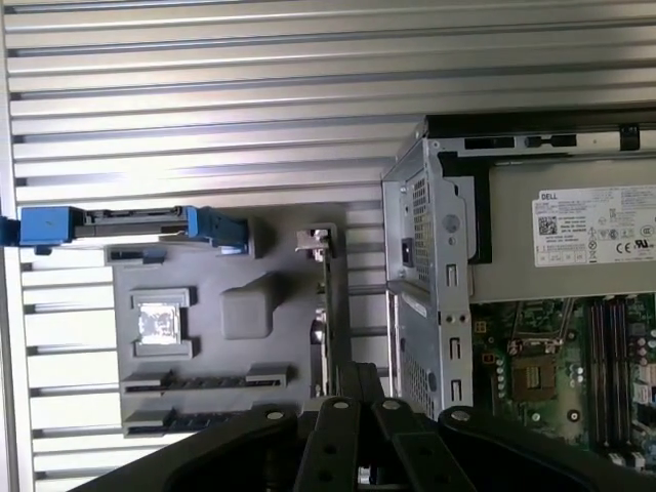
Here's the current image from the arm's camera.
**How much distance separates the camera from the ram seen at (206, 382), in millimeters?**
About 366 millimeters from the camera.

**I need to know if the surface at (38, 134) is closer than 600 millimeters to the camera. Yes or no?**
Yes.

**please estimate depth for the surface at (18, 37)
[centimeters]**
The camera is 37.4 centimeters from the surface at (18, 37).

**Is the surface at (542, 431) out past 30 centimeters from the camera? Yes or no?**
Yes.

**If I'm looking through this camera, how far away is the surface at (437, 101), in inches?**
That's 14.8 inches.

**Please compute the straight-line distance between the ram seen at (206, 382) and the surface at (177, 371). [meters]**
Estimated: 0.030 meters.

